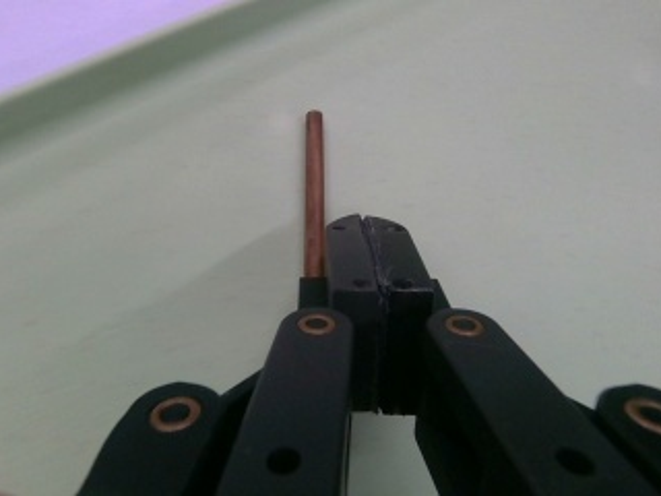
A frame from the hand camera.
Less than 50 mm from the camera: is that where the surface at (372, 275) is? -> no
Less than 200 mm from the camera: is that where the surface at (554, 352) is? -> yes
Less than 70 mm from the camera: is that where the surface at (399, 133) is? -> no
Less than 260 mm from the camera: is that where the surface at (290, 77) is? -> yes
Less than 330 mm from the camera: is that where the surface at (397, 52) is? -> yes
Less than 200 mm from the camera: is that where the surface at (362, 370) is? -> yes
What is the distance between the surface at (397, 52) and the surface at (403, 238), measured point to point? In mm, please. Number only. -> 79
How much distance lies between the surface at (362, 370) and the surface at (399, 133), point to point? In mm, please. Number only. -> 78
